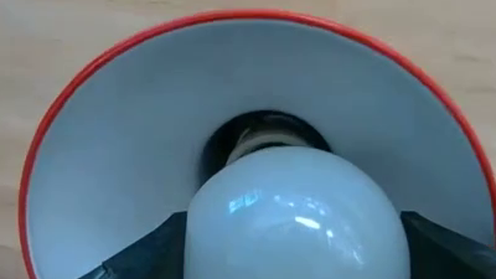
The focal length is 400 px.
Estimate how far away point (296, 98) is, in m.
0.10
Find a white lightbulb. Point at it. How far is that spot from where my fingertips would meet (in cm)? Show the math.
Where the fingertips would meet: pixel (298, 229), depth ≈ 10.9 cm
White lightbulb: pixel (298, 257), depth ≈ 8.4 cm
Forward = object depth - fingertip depth = 8.4 - 10.9 = -2.5 cm
Right of the fingertips ≈ -0.2 cm
Down from the fingertips ≈ 0.2 cm
Straight-line distance = √(forward² + right² + down²) = √((-2.5)² + (-0.2)² + 0.2²) = 2.5 cm
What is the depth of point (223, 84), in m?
0.10
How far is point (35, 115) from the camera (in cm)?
28.0
